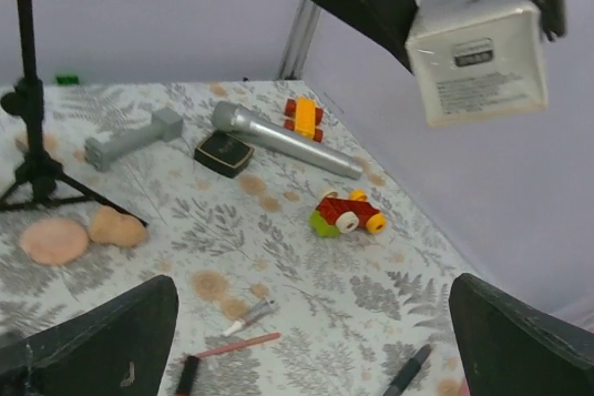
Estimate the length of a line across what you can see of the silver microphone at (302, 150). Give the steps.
Physical size ≈ 23.3 cm
Edges: (214, 111), (360, 176)
Size in pixels = √((360 - 214)² + (176 - 111)²) = 160 px
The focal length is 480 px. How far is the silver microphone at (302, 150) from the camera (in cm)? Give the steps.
Distance = focal length · physical size / size in pixels = 480 · 23.3 / 160 = 69.9 cm
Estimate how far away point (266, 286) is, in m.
0.536
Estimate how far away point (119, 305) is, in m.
0.113
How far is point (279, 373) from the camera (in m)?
0.469
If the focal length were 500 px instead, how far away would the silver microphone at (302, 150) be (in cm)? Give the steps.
Distance = focal length · physical size / size in pixels = 500 · 23.3 / 160 = 72.8 cm
